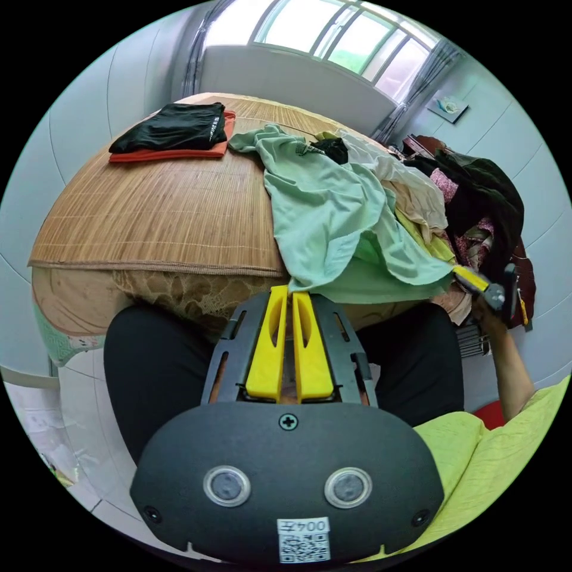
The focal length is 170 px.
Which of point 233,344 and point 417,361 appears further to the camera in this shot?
point 417,361

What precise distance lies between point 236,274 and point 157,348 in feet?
0.496

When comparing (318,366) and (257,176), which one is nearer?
(318,366)

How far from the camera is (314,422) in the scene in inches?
1.79

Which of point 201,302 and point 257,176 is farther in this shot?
point 257,176

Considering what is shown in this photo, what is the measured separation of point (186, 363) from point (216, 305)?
10.0 centimetres

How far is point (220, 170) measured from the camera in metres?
0.319

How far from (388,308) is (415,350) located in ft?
0.445

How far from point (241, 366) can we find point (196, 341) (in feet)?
0.665

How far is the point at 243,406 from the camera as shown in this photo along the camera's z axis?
5.0cm

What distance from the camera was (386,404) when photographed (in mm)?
292

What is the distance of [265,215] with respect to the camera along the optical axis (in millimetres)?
304

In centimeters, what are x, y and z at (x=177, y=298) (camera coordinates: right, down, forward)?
(-16.7, 1.0, 22.5)

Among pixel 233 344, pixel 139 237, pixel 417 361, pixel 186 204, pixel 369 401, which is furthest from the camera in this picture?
pixel 417 361

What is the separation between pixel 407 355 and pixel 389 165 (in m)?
0.683

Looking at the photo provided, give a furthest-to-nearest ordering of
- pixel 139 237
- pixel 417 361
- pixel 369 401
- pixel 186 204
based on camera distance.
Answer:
pixel 417 361, pixel 186 204, pixel 139 237, pixel 369 401

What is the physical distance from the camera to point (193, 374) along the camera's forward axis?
0.176 m

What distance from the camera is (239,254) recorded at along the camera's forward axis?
0.250 metres

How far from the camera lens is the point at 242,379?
6.4 centimetres

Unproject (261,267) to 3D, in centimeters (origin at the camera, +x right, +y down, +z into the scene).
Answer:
(-3.9, -3.8, 25.5)

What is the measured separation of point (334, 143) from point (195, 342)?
811mm

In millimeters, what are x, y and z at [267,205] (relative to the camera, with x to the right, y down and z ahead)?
(-41, -178, 318)

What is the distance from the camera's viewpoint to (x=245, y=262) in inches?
9.72
